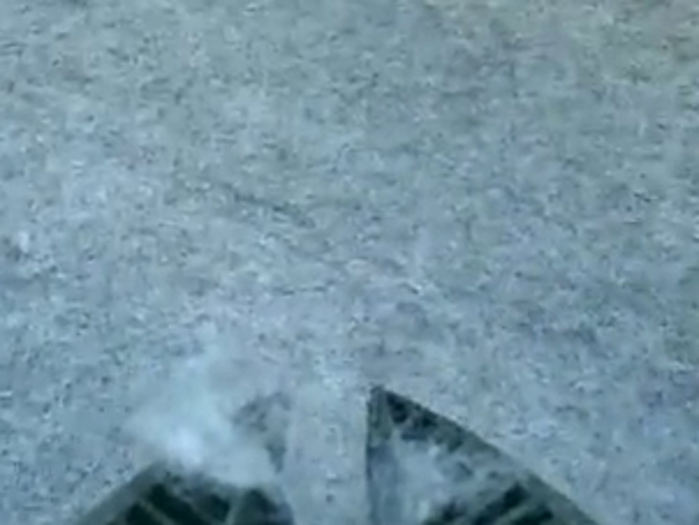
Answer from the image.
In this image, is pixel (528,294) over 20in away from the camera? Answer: nope
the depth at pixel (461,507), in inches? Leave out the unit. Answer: 4.2
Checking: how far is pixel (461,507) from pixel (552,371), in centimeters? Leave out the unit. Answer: 11.3
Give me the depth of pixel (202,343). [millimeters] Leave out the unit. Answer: 218
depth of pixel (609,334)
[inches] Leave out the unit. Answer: 8.7
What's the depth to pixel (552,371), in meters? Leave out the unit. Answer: 0.216
